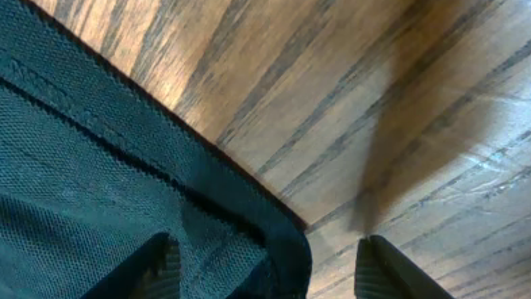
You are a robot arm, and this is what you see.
Is the gripper currently to the right of the dark fabric seen at (x=19, y=167), so that it must move left?
a: Yes b: No
Answer: a: Yes
To line the tool tip up with the dark fabric seen at (x=19, y=167), do you move up or down in the image?
a: up b: down
Answer: a: up
how far in front of the tool tip is the dark fabric seen at (x=19, y=167), along the approach
Answer: 1.5 cm.
